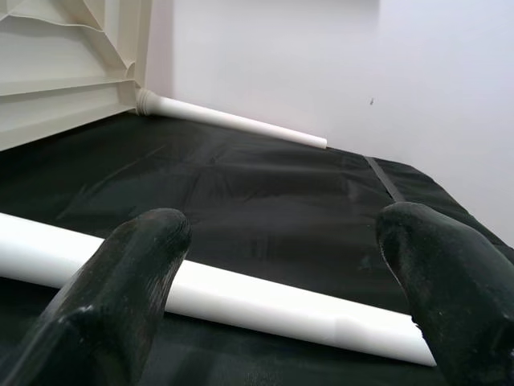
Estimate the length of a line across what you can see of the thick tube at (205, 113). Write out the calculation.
Actual size ≈ 30.8 cm
Edges: (137, 101), (297, 131)
Size in pixels = √((297 - 137)² + (131 - 101)²) = 163 px
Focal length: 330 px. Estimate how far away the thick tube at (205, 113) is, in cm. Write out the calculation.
Distance from the camera = focal length · actual size / size in pixels = 330 · 30.8 / 163 = 62.4 cm
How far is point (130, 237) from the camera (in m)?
0.074
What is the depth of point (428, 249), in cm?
7.7
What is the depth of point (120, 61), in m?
0.535
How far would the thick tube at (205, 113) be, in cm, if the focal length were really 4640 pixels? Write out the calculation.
Distance from the camera = focal length · actual size / size in pixels = 4640 · 30.8 / 163 = 876.8 cm
